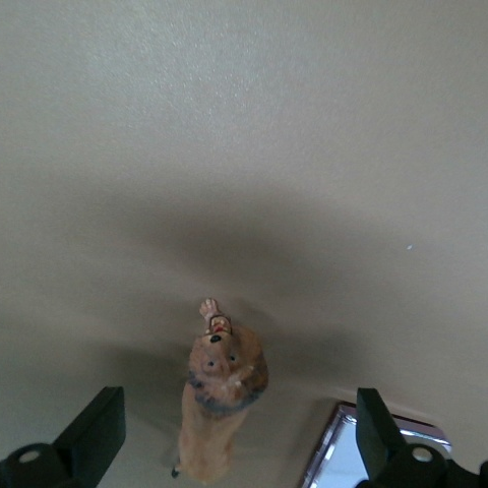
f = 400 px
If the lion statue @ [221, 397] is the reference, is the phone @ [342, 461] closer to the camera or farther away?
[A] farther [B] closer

A

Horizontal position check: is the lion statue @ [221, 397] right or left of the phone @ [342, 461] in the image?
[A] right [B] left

B

